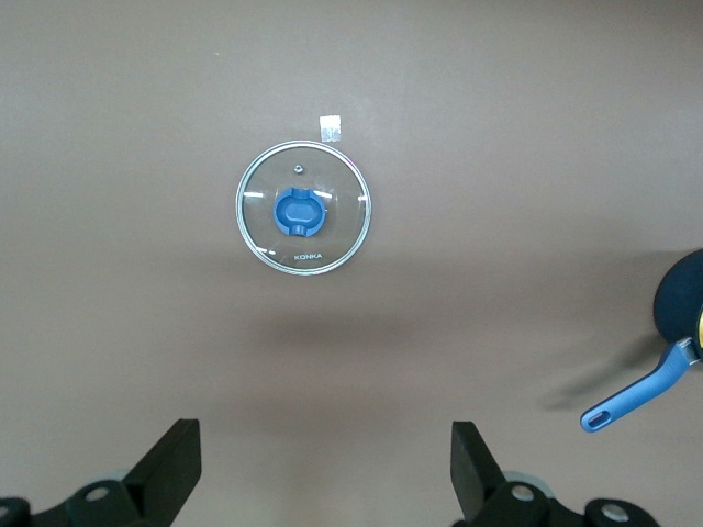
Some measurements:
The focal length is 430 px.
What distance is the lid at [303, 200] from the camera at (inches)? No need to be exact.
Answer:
Around 20 inches.
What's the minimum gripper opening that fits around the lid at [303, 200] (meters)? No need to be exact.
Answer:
Somewhere near 0.17 meters.
